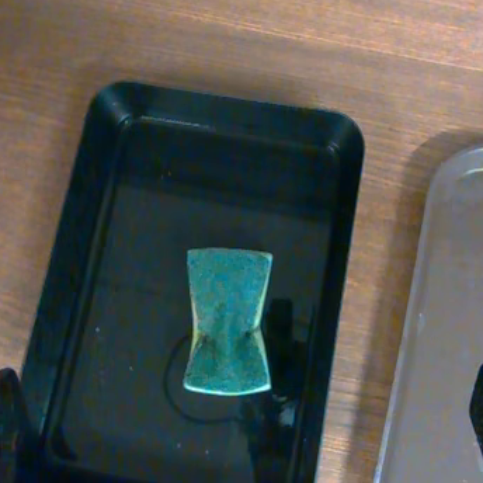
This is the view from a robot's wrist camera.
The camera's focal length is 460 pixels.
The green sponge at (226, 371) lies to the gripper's left.
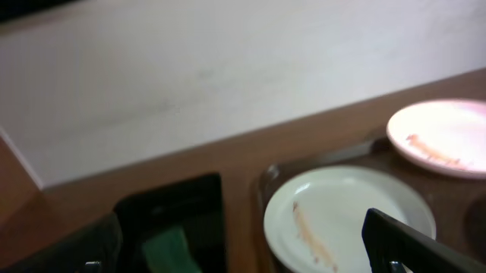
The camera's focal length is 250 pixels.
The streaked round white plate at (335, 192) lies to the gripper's right.
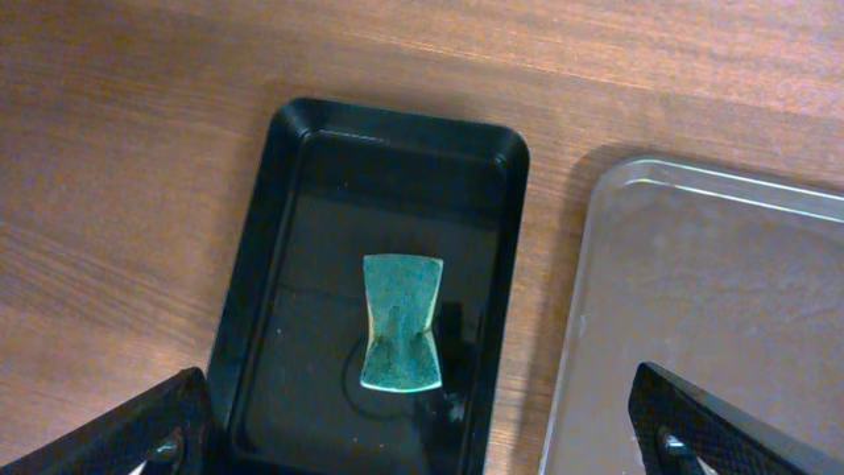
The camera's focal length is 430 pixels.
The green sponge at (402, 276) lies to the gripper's left.
